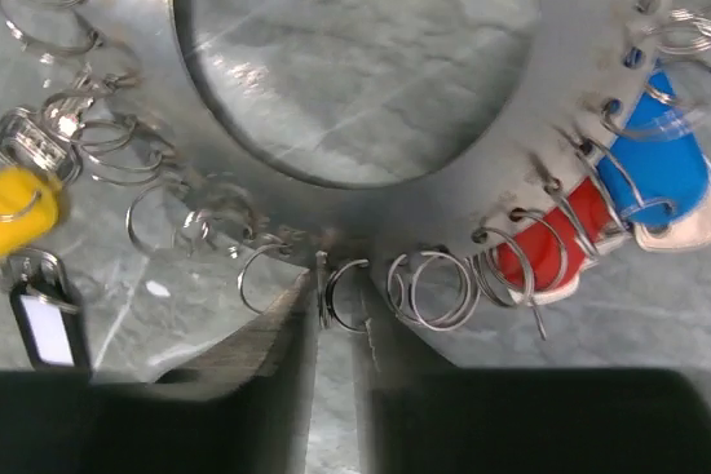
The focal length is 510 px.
The yellow-tagged key at pixel (x=12, y=209) stays put; if you carried the red-tagged key at pixel (x=538, y=242) there, would you move it right or left across the image? Answer: left
For the blue-tagged key at pixel (x=667, y=169), the stationary target, which direction must the yellow-tagged key at pixel (x=12, y=209) be moved horizontally in the image? Answer: right
From the red-tagged key at pixel (x=538, y=242), is the blue-tagged key at pixel (x=667, y=169) down or up in the frame? Answer: up
